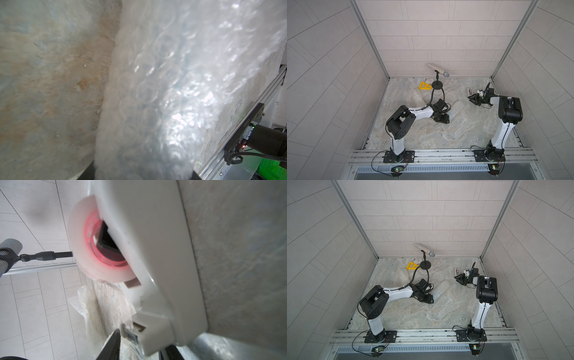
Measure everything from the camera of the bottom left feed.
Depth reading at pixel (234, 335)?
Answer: approx. 5.5 cm
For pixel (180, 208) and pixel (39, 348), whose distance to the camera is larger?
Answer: pixel (39, 348)
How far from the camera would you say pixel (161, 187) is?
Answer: approx. 6.0 cm
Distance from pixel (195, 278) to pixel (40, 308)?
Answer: approx. 101.8 cm
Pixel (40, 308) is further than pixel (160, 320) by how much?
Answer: approx. 65.9 cm
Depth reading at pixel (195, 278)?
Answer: approx. 6.3 cm
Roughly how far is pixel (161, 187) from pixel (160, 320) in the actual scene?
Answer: approx. 7.4 cm
